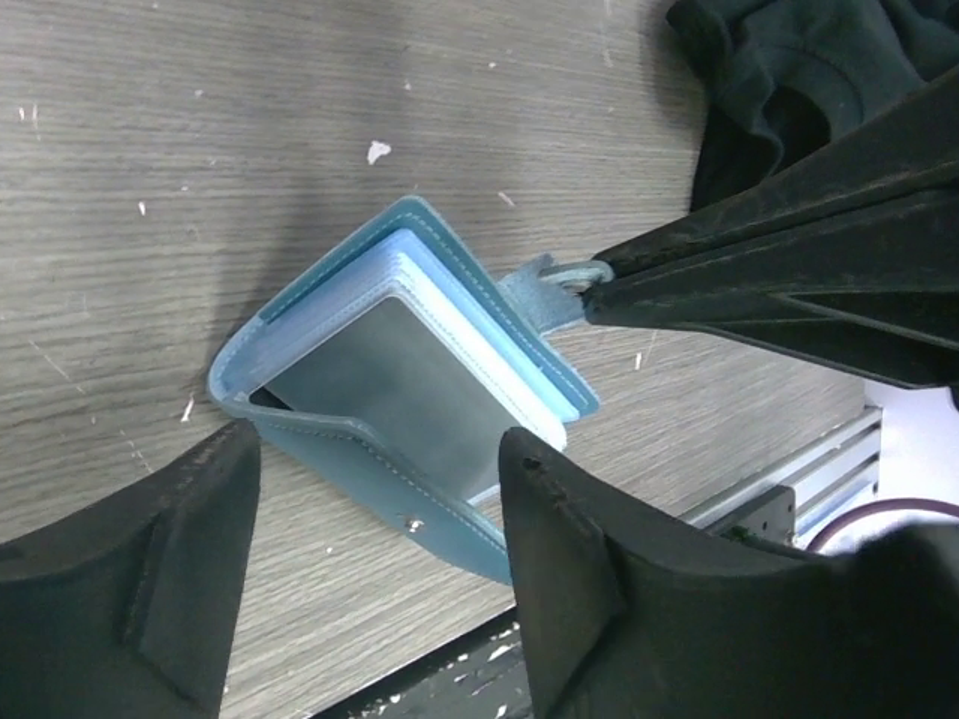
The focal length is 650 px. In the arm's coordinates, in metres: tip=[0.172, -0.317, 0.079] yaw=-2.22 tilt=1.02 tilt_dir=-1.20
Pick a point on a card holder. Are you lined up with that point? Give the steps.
Card holder: pixel (381, 370)
Going straight down, the gripper lands at: (302, 425)
Gap right in the picture ~ 0.021 m
Gap up in the picture ~ 0.014 m
Picture right, in the arm's axes = (cos(yaw), sin(yaw)) = (cos(-2.22), sin(-2.22)) = (-0.605, -0.797)
Picture up, in the arm's axes = (-sin(yaw), cos(yaw)) = (0.797, -0.605)
Move = gap right * picture right + gap up * picture up = 0.021 * (-0.605, -0.797) + 0.014 * (0.797, -0.605) = (-0.002, -0.025) m
New position = tip + move = (0.172, -0.317) + (-0.002, -0.025) = (0.170, -0.342) m
Distance to move = sqrt((-0.002)**2 + (-0.025)**2) = 0.025 m
Lined up (within 0.02 m)? 0.025 >= 0.02, so no
